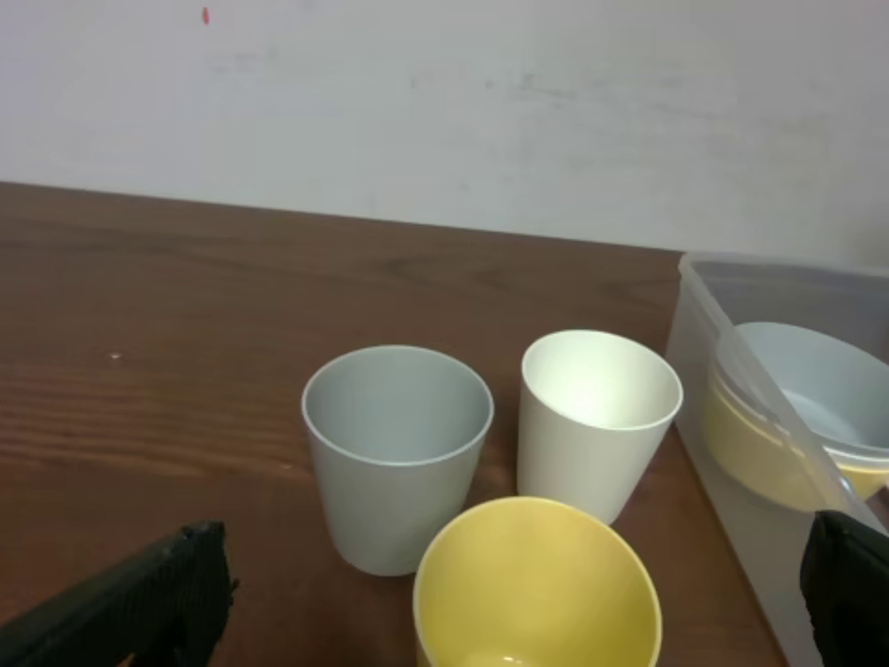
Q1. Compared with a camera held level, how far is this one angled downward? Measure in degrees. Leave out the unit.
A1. 34

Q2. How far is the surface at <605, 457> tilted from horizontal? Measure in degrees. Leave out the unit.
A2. 83

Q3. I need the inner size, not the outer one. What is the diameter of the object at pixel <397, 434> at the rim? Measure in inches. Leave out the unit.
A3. 2.8

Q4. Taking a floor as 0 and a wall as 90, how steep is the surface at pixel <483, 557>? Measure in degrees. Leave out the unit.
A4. 80

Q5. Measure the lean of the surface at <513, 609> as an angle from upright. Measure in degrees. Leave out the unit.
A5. 10

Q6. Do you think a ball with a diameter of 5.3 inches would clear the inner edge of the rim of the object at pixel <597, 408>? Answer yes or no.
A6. no

